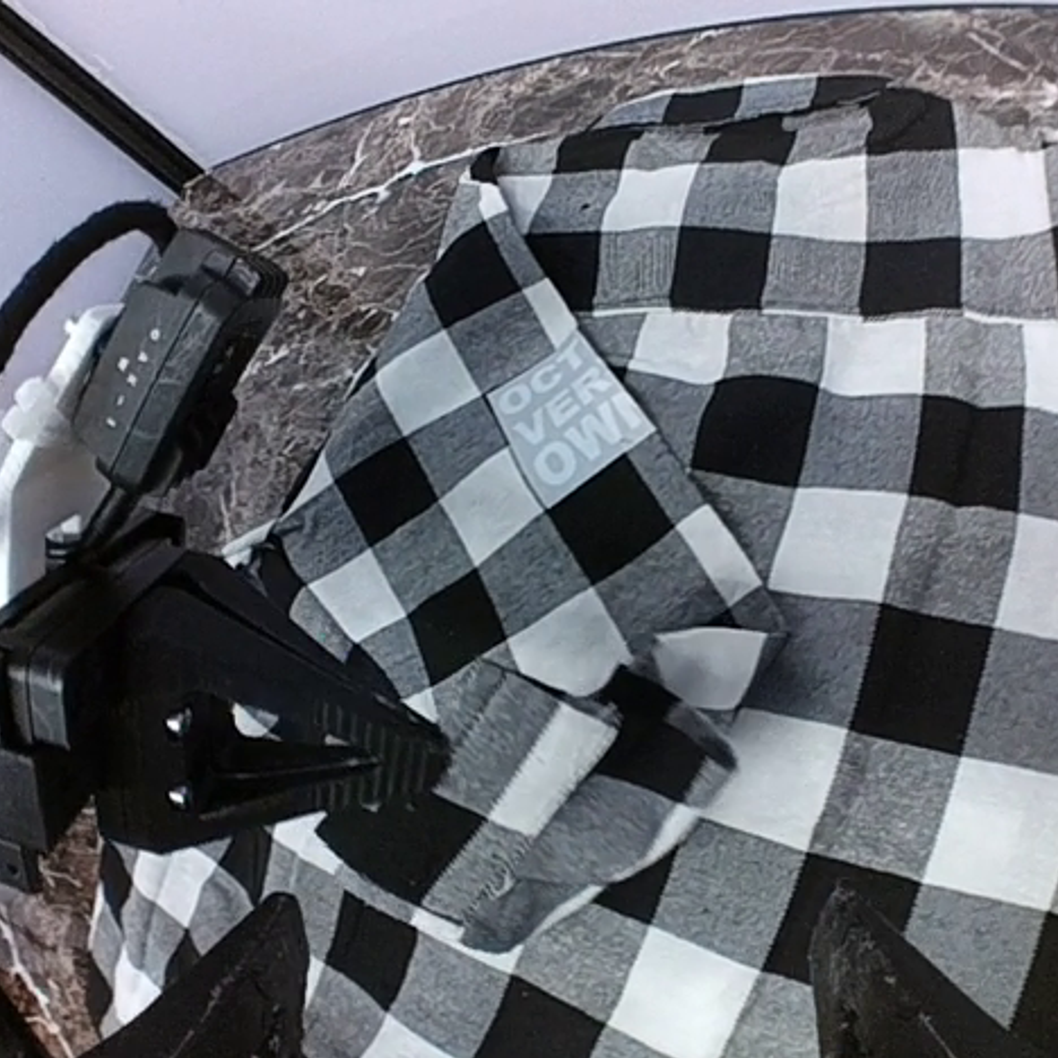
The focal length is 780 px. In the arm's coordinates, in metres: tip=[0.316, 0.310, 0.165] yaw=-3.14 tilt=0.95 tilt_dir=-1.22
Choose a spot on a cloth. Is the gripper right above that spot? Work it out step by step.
Cloth: pixel (957, 371)
Where the gripper would land: (771, 892)
Offset right in the picture ≈ 0.085 m
Offset up in the picture ≈ 0.164 m
Picture right, in the arm's axes = (cos(yaw), sin(yaw)) = (cos(-3.14), sin(-3.14)) = (-1.000, -0.002)
Picture up, in the arm's axes = (-sin(yaw), cos(yaw)) = (0.002, -1.000)
Move = offset right · picture right + offset up · picture up = 0.085 · (-1.000, -0.002) + 0.164 · (0.002, -1.000) = (-0.085, -0.164) m
Target = tip + move = (0.316, 0.310) + (-0.085, -0.164) = (0.231, 0.146) m
Length of the move = √((-0.085)² + (-0.164)²) = 0.185 m
Lined up (within 0.02 m)? 0.185 ≥ 0.02, so no
